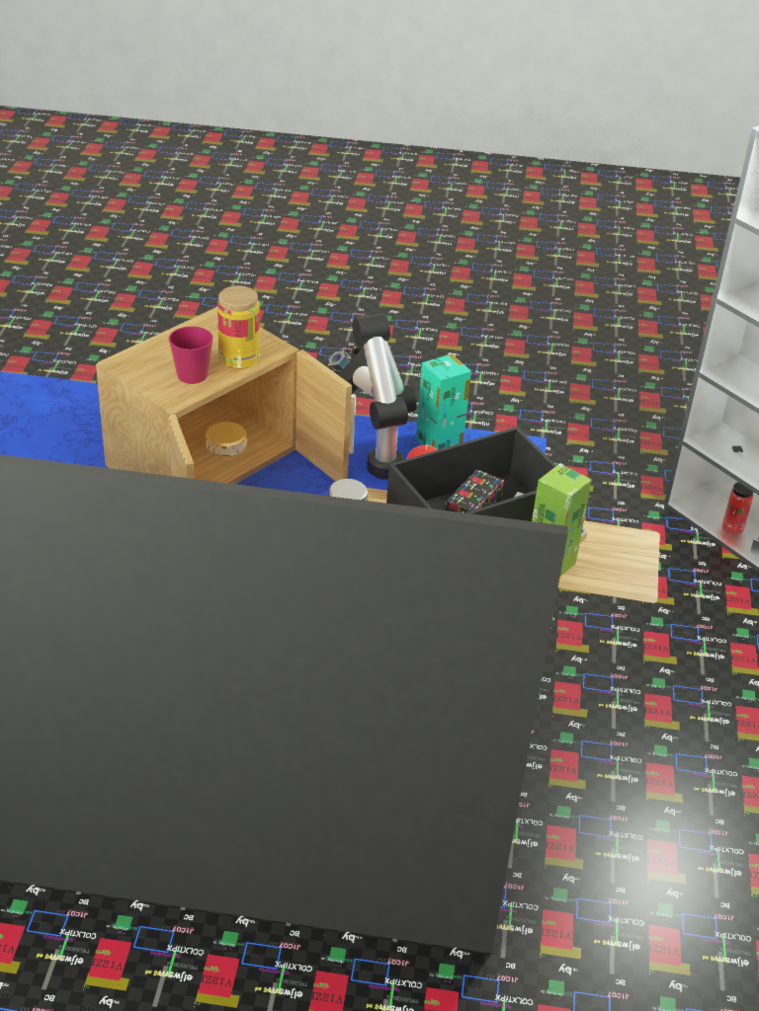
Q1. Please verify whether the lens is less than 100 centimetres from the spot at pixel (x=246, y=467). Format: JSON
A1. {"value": false}

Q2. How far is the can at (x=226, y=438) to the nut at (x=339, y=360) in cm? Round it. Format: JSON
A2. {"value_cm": 33}

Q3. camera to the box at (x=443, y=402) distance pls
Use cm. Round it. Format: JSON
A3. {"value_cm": 286}

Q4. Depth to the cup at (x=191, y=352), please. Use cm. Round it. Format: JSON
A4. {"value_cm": 261}

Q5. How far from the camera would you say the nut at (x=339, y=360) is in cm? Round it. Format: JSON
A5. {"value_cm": 303}

